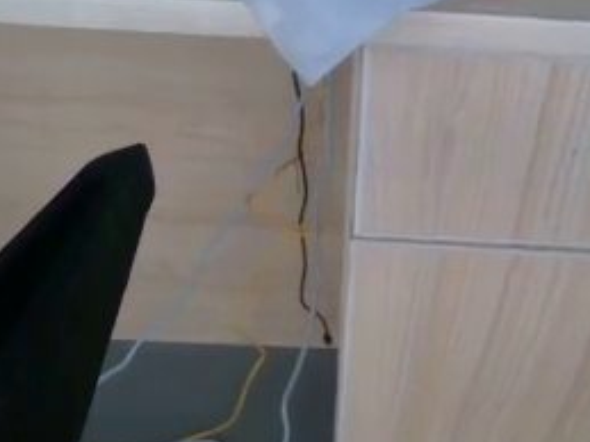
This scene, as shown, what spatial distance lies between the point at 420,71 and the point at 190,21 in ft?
0.345

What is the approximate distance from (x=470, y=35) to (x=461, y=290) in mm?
180

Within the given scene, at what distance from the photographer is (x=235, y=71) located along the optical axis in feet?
2.942

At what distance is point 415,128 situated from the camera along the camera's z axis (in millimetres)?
364

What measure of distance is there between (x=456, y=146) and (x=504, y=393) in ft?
0.765

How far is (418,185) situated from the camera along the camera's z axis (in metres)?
0.391

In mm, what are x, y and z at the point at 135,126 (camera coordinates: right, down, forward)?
(-196, -119, 977)

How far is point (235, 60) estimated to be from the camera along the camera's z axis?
0.886 meters

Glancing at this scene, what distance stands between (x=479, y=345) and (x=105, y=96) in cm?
62.4

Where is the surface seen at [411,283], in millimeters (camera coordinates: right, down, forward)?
(71, 38, 448)

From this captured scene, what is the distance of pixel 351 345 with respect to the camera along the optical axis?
1.635 feet

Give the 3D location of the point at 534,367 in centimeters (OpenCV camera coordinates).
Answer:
(16.5, 10.1, 50.2)

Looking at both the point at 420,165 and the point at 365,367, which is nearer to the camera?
the point at 420,165

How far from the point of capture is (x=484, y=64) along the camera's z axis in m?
0.334

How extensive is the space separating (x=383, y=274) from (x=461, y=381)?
12.7cm

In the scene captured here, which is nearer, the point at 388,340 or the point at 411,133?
the point at 411,133

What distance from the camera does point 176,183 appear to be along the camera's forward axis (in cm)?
103.7

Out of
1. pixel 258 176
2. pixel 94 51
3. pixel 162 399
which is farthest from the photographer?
pixel 162 399

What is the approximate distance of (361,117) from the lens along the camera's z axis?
0.364 metres

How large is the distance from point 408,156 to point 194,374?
92.8 cm

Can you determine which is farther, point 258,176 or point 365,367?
point 258,176

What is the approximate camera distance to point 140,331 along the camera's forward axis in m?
1.279

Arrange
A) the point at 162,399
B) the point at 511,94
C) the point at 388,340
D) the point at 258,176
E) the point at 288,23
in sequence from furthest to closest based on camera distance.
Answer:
the point at 162,399, the point at 258,176, the point at 388,340, the point at 511,94, the point at 288,23
